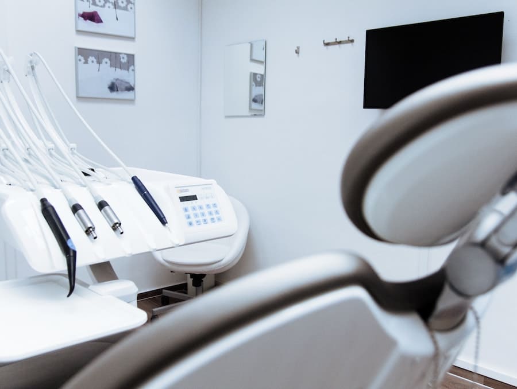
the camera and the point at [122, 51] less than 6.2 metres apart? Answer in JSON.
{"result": true}
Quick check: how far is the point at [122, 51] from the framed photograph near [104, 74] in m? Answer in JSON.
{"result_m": 0.15}
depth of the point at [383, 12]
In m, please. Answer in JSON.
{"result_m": 3.09}
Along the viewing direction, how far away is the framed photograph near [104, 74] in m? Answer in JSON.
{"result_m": 3.55}
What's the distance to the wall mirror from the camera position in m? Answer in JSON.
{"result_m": 3.66}
